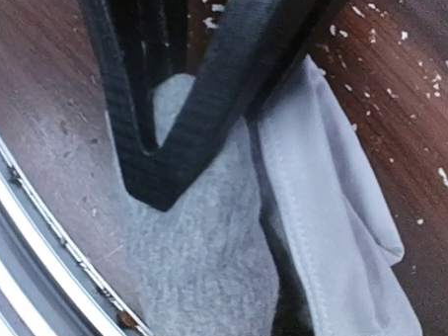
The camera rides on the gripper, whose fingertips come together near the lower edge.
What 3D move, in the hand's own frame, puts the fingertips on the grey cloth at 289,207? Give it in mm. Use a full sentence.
Using the gripper's own axes, the move from the fingertips to the grey cloth at 289,207 is 21 mm to the right, 42 mm up and 6 mm forward.

